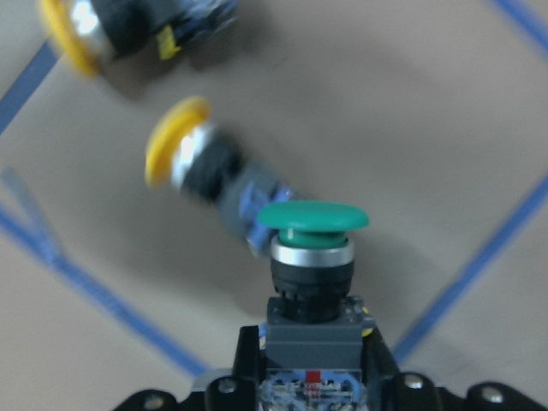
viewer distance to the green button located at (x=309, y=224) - 13.2 cm
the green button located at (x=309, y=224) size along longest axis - 3.5 cm
